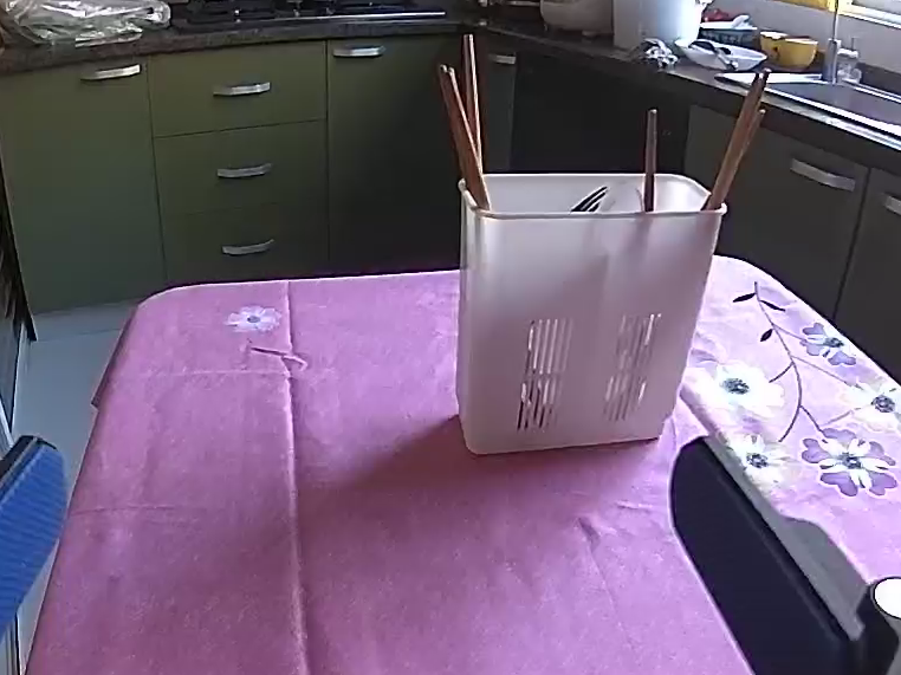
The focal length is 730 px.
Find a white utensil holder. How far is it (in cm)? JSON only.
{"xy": [581, 313], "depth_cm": 38.2}
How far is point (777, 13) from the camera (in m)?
1.560
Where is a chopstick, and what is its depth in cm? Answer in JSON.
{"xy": [751, 116], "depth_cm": 33.8}
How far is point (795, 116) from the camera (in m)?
0.994
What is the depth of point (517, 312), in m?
0.380
